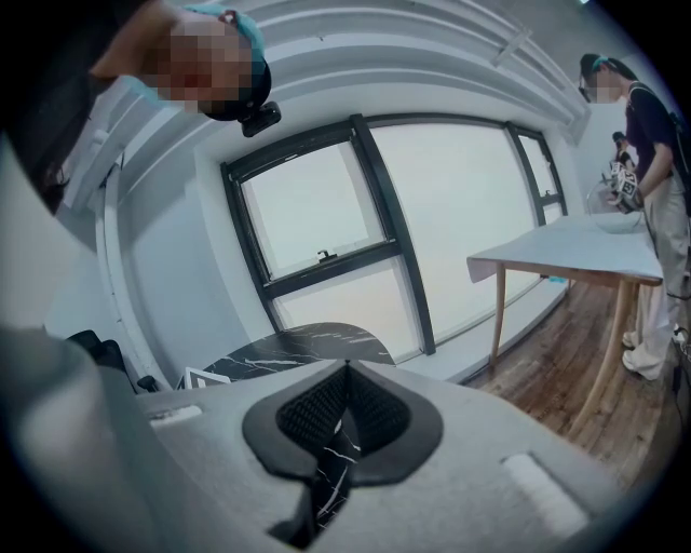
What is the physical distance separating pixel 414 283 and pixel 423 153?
3.025ft

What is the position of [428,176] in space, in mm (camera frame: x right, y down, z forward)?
(560, -700, 947)

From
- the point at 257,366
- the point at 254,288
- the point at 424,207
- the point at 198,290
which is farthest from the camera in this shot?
the point at 424,207

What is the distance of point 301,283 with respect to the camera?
0.954 meters

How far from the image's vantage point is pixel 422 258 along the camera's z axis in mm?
1021

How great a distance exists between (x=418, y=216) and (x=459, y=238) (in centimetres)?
36.2

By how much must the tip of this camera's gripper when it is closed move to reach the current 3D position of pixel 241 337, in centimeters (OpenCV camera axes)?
(-49.3, 22.9, 56.4)

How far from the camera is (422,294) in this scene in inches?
38.13

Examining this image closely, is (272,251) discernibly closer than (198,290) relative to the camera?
No

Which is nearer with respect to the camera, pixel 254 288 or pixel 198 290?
pixel 198 290

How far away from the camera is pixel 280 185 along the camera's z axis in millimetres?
907

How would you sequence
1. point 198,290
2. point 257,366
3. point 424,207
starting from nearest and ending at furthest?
point 257,366, point 198,290, point 424,207

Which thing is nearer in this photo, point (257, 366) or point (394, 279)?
point (257, 366)

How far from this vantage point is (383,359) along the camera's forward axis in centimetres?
33.5

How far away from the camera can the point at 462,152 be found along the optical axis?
0.931 metres

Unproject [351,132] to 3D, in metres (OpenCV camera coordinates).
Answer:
(0.030, -0.918, 0.823)

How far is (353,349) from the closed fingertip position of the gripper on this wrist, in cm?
33.8

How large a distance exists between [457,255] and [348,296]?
32.86 inches

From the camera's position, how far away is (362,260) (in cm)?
96.7

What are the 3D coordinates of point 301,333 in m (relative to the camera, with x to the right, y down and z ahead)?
(-0.179, 0.220, 0.619)

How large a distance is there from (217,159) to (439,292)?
68.03 inches

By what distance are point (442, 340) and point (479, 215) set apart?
3.339 ft

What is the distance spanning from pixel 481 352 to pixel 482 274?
1.928 ft

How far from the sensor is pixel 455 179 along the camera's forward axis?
3.144 ft

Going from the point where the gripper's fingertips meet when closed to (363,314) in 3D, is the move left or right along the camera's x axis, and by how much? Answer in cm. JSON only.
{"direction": "right", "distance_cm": 11.8}

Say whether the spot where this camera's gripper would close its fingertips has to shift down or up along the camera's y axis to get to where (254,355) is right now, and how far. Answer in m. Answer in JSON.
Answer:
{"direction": "down", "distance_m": 0.243}

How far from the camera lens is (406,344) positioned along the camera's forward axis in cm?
113.6
